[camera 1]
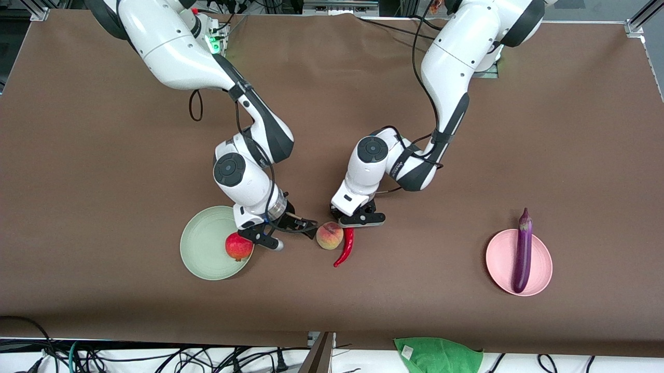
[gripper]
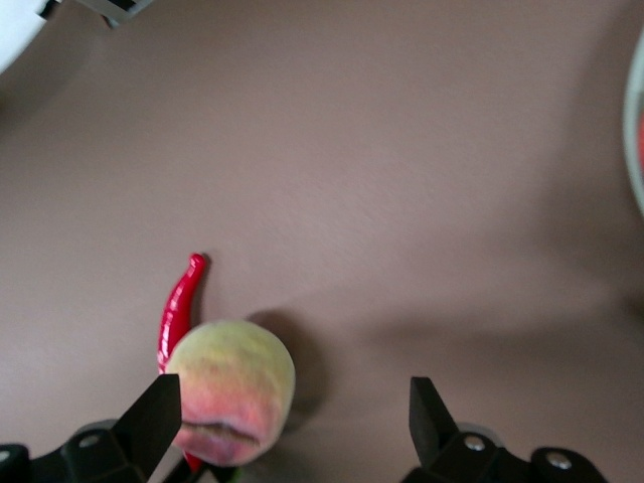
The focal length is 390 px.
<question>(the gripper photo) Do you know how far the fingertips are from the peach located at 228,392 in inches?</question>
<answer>2.4 in</answer>
